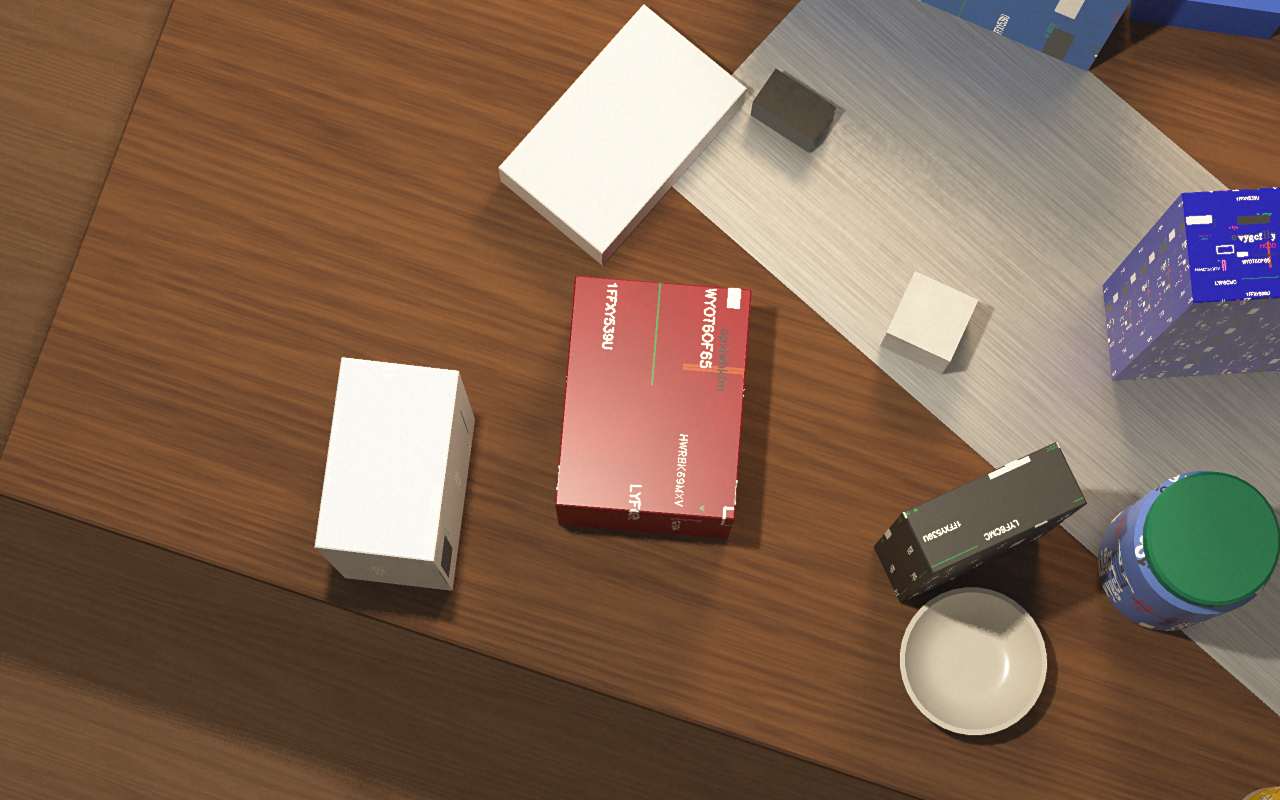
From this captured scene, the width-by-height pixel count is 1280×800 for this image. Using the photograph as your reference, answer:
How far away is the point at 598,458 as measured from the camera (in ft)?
4.616

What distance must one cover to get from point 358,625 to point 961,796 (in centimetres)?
89.3

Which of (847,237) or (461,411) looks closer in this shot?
(461,411)

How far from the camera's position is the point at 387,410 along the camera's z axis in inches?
52.85

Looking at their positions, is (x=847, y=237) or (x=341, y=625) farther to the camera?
(x=341, y=625)

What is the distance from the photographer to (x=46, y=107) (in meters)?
2.321

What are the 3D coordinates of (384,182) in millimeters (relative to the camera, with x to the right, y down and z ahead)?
(-156, -133, 1524)

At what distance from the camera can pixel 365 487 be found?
133.5cm

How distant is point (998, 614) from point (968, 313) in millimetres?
178

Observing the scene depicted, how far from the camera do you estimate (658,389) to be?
1.414 metres

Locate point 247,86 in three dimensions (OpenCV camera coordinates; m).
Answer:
(-0.241, -0.192, 1.534)

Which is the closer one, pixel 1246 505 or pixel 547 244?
pixel 1246 505

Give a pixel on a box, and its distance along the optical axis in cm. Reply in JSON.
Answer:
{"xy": [396, 474], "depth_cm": 133.6}

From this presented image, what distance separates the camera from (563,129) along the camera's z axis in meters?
1.497

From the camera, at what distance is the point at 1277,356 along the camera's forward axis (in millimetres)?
1459

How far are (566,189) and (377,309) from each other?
0.136 metres

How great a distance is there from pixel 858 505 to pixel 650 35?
12.17 inches

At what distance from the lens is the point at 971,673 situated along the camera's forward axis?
147.0cm
